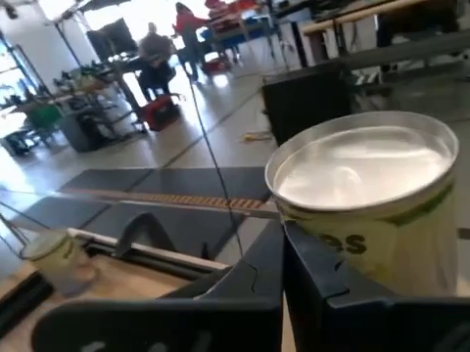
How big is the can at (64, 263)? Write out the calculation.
Actual span ≈ 11.1 cm
Edges: (37, 237), (87, 286)
Span in pixels = sqrt((87 - 37)^2 + (286 - 237)^2) = 70 px
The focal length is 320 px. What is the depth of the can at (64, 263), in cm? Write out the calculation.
Depth = focal length * actual span / span in pixels = 320 * 11.1 / 70 = 50.7 cm
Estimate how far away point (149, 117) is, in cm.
440.5
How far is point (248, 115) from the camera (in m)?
3.71
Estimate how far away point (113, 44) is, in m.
4.08
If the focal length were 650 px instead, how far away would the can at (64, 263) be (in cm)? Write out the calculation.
Depth = focal length * actual span / span in pixels = 650 * 11.1 / 70 = 103.1 cm
